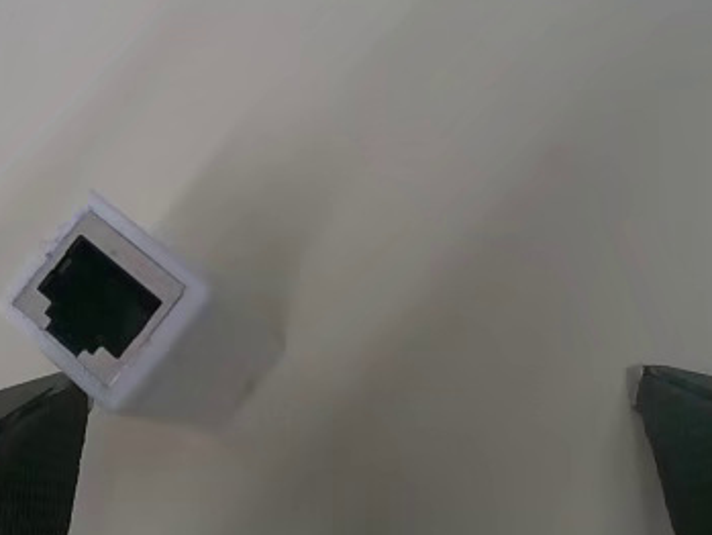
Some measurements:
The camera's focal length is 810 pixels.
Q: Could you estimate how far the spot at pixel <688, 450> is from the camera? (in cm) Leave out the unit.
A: 9.1
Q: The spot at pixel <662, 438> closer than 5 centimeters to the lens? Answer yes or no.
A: No
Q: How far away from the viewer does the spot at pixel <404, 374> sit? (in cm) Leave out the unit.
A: 11.5
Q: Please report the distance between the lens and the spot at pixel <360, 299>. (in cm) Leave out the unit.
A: 12.1
